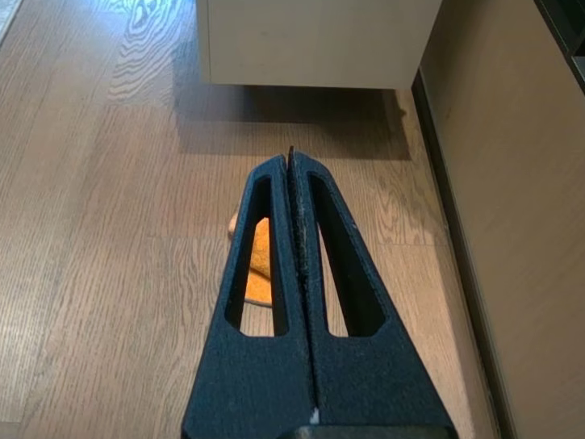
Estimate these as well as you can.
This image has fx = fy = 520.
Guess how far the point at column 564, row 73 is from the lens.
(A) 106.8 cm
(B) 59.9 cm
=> (B) 59.9 cm
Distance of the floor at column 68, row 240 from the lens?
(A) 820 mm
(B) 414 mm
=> (A) 820 mm
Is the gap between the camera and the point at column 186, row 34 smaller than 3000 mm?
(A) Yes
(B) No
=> (A) Yes
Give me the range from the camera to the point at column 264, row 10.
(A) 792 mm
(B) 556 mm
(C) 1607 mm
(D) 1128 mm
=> (A) 792 mm
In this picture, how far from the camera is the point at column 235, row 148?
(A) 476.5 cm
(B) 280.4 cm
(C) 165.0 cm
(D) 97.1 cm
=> (D) 97.1 cm
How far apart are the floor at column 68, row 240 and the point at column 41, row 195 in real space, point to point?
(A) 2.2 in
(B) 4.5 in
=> (B) 4.5 in
